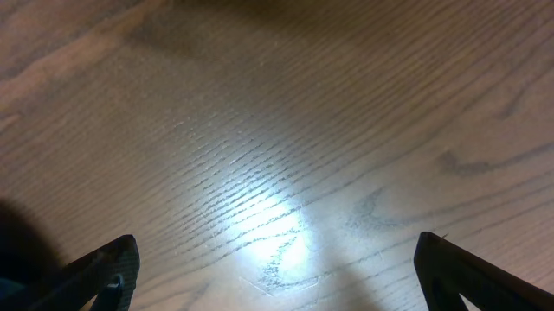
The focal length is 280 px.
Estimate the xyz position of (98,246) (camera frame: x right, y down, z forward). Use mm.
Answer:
(-137, 72, 216)

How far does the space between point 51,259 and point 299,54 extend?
0.244m

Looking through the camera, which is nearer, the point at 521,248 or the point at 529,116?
the point at 529,116

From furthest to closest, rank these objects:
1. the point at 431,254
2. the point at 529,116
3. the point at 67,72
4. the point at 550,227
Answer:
the point at 550,227 → the point at 529,116 → the point at 67,72 → the point at 431,254

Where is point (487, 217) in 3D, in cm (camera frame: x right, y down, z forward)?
(17.3, 5.1, 22.5)

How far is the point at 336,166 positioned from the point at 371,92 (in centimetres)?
5.7

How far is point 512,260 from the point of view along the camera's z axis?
0.240m

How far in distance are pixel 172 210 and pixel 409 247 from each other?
0.192 metres

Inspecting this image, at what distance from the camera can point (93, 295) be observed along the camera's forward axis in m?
0.074

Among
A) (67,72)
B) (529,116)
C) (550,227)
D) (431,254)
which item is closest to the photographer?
(431,254)

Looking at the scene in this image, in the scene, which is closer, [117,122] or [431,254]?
[431,254]

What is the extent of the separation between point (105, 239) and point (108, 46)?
0.467 feet

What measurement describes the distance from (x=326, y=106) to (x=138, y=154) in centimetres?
13.5

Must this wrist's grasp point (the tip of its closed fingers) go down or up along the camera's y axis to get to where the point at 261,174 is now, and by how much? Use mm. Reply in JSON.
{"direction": "up", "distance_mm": 21}

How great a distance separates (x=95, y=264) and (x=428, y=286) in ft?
0.316

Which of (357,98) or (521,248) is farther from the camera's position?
(521,248)

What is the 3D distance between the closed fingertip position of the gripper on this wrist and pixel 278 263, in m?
0.144

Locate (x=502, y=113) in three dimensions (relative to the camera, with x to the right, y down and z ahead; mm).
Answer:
(164, -29, 200)

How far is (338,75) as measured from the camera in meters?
0.186

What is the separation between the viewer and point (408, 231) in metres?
0.225

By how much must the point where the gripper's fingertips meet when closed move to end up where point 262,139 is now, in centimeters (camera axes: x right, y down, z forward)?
(-0.8, -4.5, 10.2)

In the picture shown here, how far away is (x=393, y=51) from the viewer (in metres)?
0.183

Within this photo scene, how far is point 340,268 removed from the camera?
233 mm

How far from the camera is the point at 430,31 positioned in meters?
0.181

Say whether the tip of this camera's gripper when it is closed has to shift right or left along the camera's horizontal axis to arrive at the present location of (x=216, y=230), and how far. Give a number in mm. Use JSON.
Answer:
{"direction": "left", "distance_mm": 44}

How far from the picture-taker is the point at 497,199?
0.725 feet

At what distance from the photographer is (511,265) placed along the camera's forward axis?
0.242 meters
